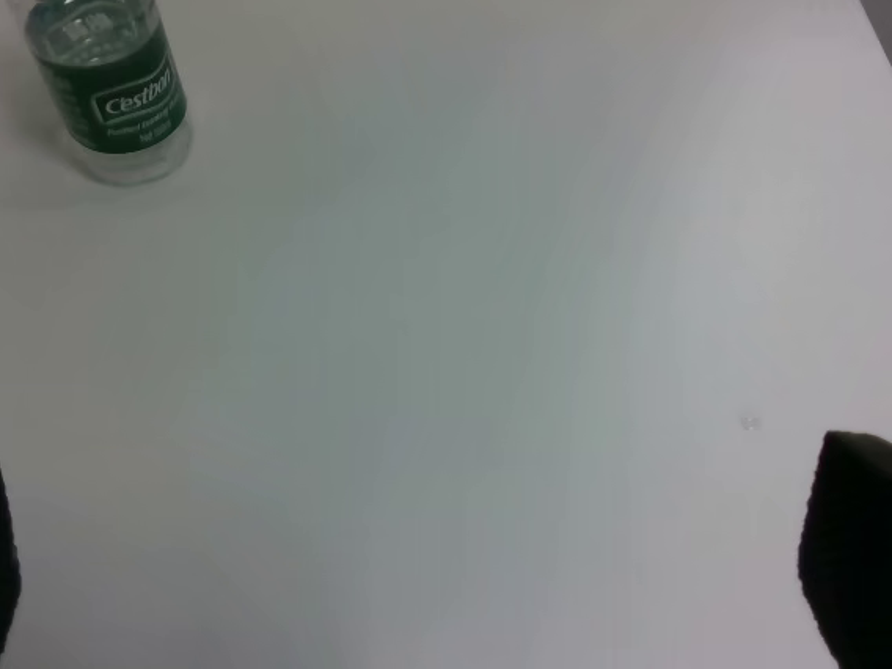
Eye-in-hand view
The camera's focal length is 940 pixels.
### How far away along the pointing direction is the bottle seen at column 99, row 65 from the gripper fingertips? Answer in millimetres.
About 314 millimetres.

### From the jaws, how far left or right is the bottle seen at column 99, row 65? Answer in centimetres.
Left by 12.5 centimetres.

